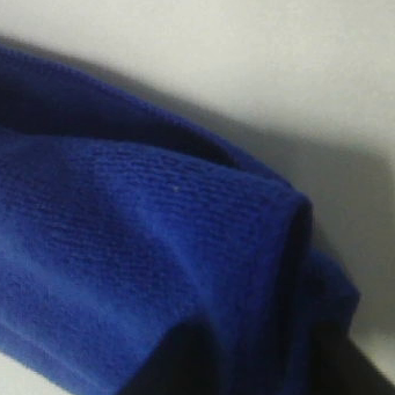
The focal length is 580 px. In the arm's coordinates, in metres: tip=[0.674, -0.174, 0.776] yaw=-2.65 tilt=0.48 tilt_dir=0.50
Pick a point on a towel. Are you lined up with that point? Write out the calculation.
Towel: pixel (50, 216)
Where the gripper would land: (247, 369)
Error right in the picture ≈ -0.038 m
Error up in the picture ≈ 0.031 m
Picture right, in the arm's axes = (cos(yaw), sin(yaw)) = (cos(-2.65), sin(-2.65)) = (-0.882, -0.472)
Picture up, in the arm's axes = (-sin(yaw), cos(yaw)) = (0.472, -0.882)
Move = error right * picture right + error up * picture up = -0.038 * (-0.882, -0.472) + 0.031 * (0.472, -0.882) = (0.048, -0.009) m
Target = tip + move = (0.674, -0.174) + (0.048, -0.009) = (0.722, -0.183) m
Distance to move = sqrt(0.048^2 + (-0.009)^2) = 0.049 m
Lined up (within 0.02 m)? 0.049 >= 0.02, so no
